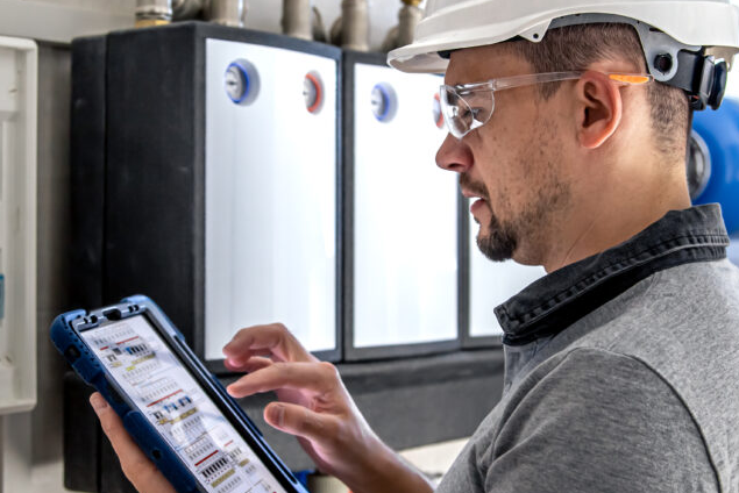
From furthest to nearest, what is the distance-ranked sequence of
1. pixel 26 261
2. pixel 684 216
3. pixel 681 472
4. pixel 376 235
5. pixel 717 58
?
pixel 376 235, pixel 26 261, pixel 717 58, pixel 684 216, pixel 681 472

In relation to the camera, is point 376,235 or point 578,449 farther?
point 376,235

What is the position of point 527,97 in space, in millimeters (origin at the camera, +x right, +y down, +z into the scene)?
(125, -118, 846)

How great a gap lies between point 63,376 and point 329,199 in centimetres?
41

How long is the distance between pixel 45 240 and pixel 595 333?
0.86 meters

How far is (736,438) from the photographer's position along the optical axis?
0.66m

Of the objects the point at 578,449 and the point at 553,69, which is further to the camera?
the point at 553,69

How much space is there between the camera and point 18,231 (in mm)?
1221

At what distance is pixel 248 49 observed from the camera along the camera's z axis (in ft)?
4.17

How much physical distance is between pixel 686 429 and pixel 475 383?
89cm

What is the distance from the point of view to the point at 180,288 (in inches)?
48.2

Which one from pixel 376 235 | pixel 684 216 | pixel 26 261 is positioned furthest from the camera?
pixel 376 235

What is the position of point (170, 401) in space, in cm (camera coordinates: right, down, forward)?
(-17, 14, 92)

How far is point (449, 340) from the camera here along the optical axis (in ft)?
5.06

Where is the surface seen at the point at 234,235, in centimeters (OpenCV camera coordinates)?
(-16, -1, 126)

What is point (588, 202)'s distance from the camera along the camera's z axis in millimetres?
829

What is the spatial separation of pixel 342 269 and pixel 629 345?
756 millimetres

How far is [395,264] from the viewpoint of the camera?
147 centimetres

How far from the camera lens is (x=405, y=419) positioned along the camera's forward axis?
1434 millimetres

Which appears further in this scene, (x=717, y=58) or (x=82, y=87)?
(x=82, y=87)

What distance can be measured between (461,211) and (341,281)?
262mm

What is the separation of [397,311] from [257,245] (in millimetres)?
265

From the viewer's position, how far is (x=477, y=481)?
29.9 inches
